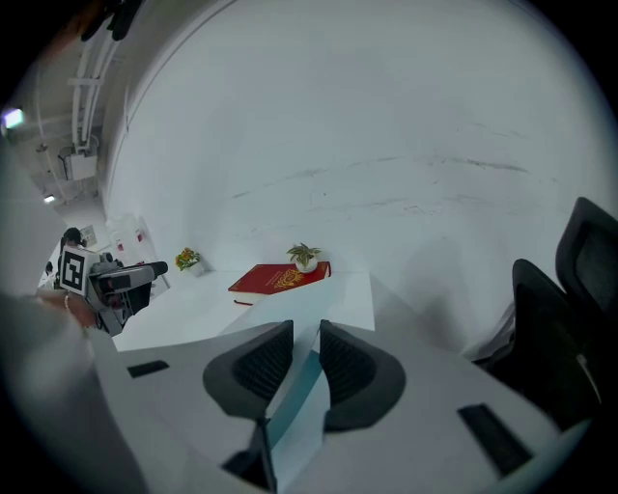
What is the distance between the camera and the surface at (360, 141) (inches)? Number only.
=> 11.8
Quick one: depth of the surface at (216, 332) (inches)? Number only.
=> 12.2
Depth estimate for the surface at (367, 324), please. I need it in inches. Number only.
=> 10.4
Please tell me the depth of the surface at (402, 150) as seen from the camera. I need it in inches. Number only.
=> 11.0
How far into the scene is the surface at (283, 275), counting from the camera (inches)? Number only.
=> 16.8
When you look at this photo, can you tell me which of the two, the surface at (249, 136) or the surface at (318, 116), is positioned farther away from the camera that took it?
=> surface at (249, 136)
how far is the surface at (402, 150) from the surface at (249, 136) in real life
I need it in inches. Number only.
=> 17.0
